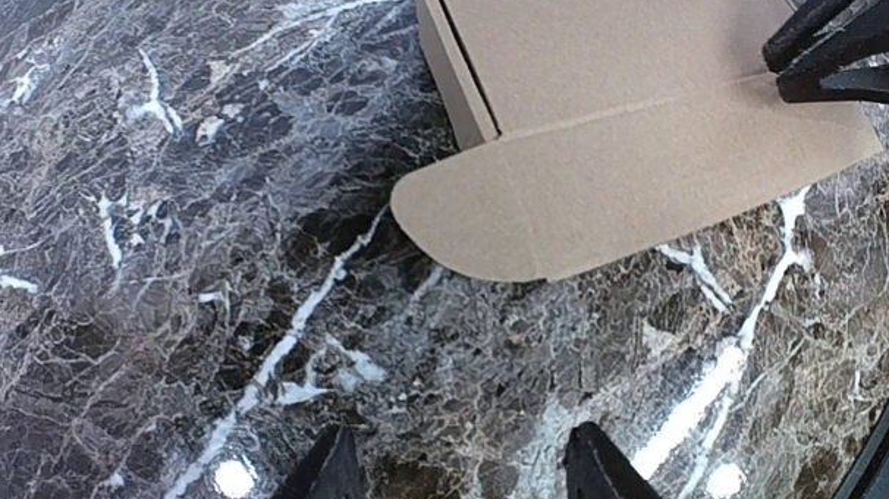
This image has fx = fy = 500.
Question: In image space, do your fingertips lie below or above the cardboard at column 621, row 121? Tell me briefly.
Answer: The fingertips appear below the cardboard at column 621, row 121 in the photo.

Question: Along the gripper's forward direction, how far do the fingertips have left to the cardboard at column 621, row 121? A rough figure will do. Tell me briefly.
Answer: About 4 in, forward only.

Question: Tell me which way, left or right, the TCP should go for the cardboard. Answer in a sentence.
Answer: I'm going with right.

